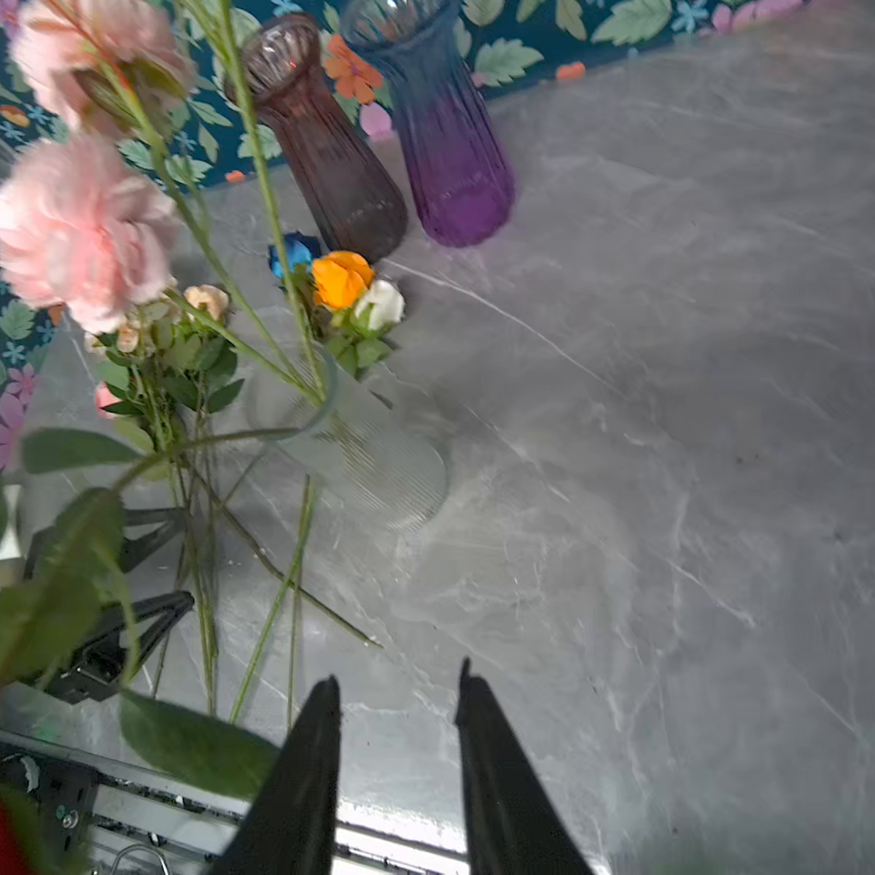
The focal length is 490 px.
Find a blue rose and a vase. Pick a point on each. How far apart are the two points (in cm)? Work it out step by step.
Blue rose: pixel (302, 247), depth ≈ 55.8 cm
Vase: pixel (356, 202), depth ≈ 51.1 cm
Offset across the image ≈ 7.1 cm
Depth offset = 55.8 - 51.1 = 4.7 cm
Straight-line distance = √(offset across the image² + depth offset²) = √(7.1² + 4.7²) = 8.5 cm
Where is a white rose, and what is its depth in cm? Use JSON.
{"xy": [385, 299], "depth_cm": 50.8}
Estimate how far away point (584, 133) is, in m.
0.53
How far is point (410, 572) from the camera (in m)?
0.44
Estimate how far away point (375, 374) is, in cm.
52.6
